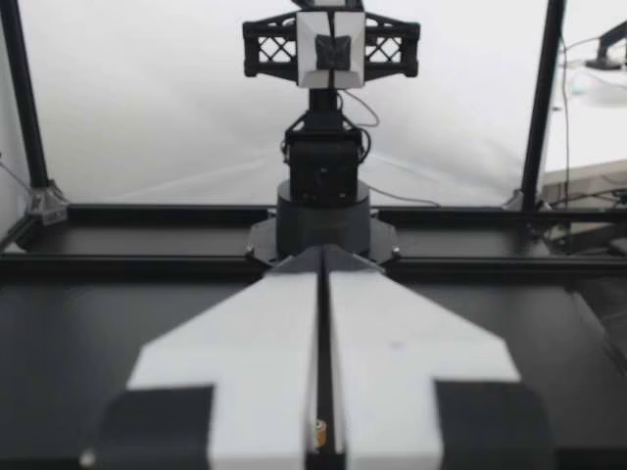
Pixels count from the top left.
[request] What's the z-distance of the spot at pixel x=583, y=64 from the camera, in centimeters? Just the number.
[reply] 179.5
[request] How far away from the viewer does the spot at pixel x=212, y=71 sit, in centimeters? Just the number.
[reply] 92.3
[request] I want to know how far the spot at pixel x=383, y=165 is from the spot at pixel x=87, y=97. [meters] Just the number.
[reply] 0.457
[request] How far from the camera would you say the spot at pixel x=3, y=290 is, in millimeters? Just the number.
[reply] 755
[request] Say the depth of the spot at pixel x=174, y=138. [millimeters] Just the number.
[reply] 963
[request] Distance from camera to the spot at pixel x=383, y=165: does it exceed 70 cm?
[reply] yep
